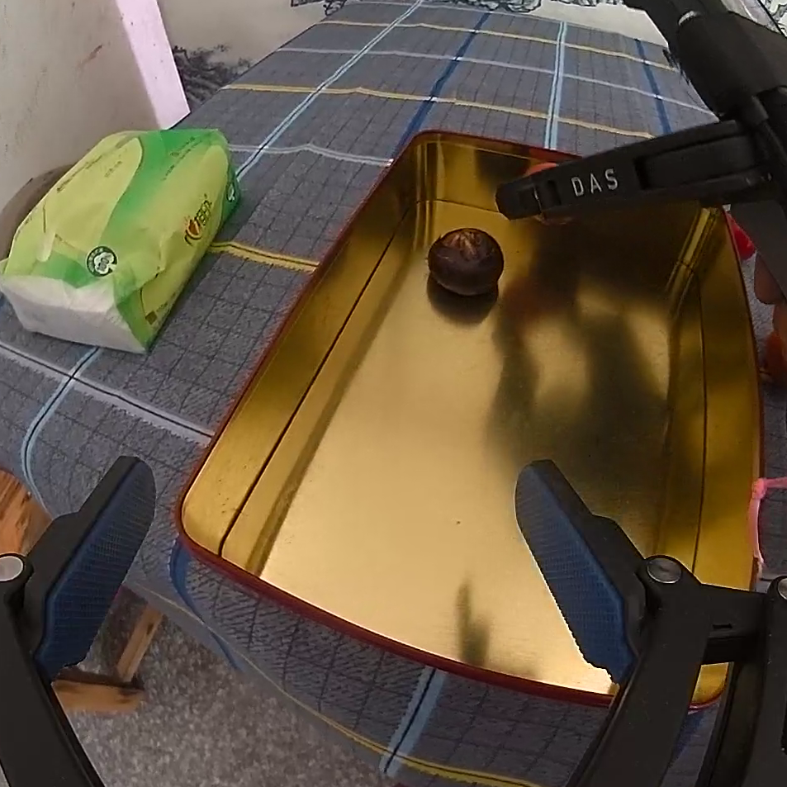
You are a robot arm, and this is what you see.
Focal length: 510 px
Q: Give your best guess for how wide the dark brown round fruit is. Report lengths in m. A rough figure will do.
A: 0.04 m.
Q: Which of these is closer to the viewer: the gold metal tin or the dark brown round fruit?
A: The gold metal tin.
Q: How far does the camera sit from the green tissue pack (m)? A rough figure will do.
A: 0.23 m.
